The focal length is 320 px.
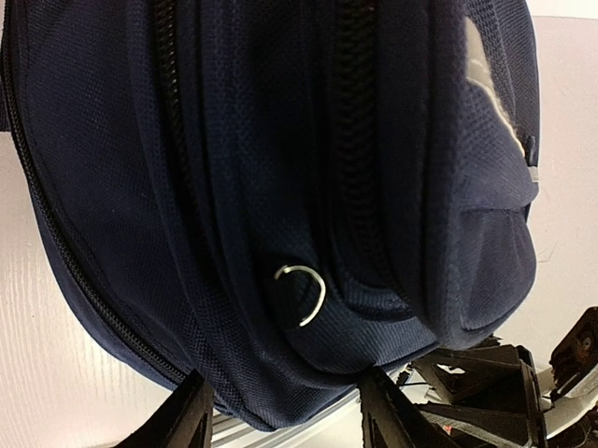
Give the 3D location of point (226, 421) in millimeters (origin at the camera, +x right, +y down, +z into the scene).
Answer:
(-58, 182, 242)

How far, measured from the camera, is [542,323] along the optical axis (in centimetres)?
56.4

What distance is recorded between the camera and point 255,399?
0.264 ft

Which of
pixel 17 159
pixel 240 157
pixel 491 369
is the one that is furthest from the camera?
pixel 491 369

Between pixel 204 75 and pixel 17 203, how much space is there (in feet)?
0.464

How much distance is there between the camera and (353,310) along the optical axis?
7.7 cm

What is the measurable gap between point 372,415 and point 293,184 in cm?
7.3

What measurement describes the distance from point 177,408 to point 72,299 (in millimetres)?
75

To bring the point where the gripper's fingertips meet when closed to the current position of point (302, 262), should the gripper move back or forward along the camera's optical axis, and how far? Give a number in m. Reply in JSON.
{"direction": "back", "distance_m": 0.024}

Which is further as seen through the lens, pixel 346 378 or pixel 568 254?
pixel 568 254

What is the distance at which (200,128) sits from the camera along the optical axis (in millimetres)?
56

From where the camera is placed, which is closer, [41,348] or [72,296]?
[72,296]

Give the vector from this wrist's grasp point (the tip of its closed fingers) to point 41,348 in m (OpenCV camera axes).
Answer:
(-0.146, 0.025, 0.042)

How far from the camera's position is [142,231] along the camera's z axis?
0.073 metres

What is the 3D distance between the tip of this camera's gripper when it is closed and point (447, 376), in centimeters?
15.7

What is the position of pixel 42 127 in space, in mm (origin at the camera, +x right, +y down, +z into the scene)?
(-75, -27, 73)

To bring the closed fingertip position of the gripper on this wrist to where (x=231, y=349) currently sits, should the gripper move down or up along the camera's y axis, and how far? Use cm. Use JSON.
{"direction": "up", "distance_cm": 1.9}

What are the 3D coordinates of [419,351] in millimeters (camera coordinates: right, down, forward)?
(45, 47, 99)

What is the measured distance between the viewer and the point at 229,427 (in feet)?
0.796

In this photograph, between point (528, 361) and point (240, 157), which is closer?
point (240, 157)

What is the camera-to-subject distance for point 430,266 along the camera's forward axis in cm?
5.9

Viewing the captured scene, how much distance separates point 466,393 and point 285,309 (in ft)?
0.660

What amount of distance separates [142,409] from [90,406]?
4.2 cm

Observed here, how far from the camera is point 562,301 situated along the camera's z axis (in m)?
0.533

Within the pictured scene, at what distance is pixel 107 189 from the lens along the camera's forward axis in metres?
0.073

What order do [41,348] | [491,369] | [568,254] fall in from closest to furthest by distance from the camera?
[41,348]
[491,369]
[568,254]

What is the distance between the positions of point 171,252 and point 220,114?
35 mm
